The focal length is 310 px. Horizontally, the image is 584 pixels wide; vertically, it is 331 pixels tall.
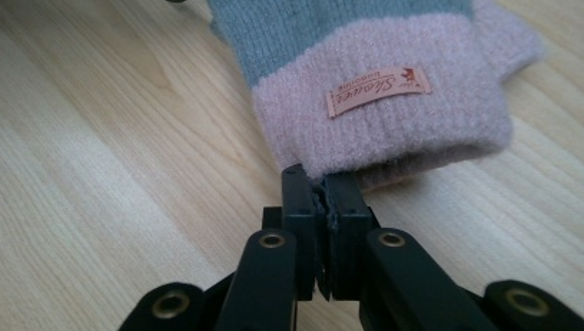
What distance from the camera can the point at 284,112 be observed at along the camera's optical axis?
0.102 meters

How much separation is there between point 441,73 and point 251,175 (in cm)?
8.0

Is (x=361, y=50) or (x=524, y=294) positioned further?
(x=361, y=50)

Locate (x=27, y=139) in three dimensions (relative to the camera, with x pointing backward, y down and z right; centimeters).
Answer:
(-14.3, -1.2, -12.4)

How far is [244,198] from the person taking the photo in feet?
0.425

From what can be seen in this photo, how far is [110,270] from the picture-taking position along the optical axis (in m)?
0.125

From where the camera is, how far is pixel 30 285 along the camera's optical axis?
0.413 feet

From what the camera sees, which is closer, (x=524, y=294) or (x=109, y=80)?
(x=524, y=294)

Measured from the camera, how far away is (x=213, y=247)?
12.5cm

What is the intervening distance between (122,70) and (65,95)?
3.0 centimetres

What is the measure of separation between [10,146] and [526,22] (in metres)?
0.245

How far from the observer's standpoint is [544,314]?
5.1 cm

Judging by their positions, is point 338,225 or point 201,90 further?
point 201,90

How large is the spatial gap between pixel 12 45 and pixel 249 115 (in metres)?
0.132

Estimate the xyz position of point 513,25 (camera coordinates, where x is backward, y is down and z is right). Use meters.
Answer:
(-0.128, -0.058, 0.091)

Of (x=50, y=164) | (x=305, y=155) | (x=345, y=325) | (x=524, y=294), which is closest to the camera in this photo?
(x=524, y=294)

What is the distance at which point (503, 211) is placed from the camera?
12.3 cm

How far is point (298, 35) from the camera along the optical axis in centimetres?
12.2

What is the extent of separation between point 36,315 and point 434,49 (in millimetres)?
182

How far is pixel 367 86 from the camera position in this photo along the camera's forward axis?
105 mm

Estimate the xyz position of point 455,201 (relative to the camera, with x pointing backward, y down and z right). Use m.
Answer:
(-0.125, 0.014, 0.066)

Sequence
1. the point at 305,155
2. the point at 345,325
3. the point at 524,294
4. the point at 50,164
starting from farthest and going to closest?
the point at 50,164 → the point at 345,325 → the point at 305,155 → the point at 524,294

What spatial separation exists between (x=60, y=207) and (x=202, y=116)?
7.3 cm
